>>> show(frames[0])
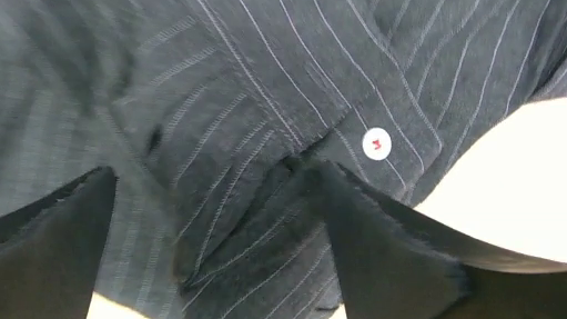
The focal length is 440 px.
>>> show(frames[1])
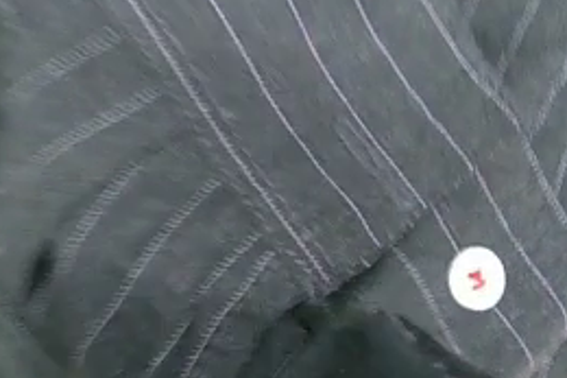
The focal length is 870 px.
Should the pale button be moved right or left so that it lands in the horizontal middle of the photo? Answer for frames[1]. left
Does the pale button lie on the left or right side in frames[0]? right
